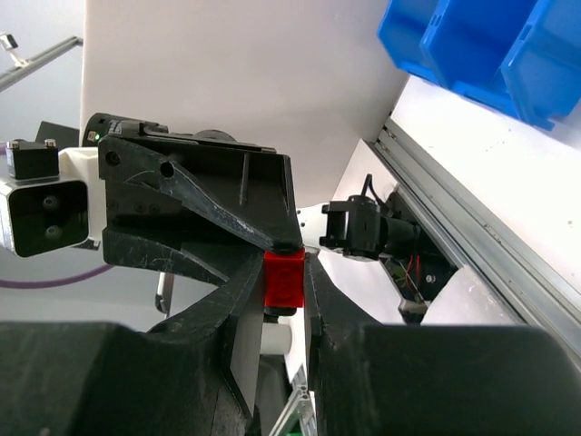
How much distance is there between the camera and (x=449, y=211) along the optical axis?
516 mm

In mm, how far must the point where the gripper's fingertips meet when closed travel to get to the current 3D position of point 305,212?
371

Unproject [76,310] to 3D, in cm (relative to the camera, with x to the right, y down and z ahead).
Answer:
(-167.7, 71.6, 266.6)

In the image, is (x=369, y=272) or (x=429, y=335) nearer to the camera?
(x=429, y=335)

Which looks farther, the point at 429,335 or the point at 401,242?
the point at 401,242

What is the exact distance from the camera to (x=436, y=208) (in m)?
0.543

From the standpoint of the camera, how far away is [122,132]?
189mm

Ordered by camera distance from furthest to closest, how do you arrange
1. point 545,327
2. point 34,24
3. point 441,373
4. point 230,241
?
point 34,24
point 545,327
point 230,241
point 441,373

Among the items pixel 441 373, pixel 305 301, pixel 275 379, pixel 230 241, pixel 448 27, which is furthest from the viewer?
pixel 275 379

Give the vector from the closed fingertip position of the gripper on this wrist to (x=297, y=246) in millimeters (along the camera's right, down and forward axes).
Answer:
(5, -7, -9)

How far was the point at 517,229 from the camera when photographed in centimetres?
40.0

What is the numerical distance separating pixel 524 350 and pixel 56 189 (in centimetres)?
23.5

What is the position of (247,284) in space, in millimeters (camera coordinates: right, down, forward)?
(-15, 20, 105)

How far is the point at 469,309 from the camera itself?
43.2 cm

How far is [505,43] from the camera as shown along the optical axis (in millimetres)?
443

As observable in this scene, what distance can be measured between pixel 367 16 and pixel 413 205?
13.89 inches

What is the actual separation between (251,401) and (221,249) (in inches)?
4.09

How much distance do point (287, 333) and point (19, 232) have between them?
0.824 meters

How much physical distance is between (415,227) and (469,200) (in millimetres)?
93

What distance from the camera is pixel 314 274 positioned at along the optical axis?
115 mm

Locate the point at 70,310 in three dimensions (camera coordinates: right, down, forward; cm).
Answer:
(-171.7, 71.3, 265.2)

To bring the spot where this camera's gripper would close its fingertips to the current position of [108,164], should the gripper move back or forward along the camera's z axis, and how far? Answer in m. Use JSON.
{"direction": "forward", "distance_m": 0.035}

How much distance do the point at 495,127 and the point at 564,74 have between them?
0.392ft

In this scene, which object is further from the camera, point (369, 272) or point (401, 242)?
point (369, 272)

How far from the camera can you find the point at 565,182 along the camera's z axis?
0.360 m

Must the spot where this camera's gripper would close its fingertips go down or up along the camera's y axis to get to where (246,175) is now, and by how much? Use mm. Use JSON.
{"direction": "up", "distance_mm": 39}

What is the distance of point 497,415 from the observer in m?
0.029
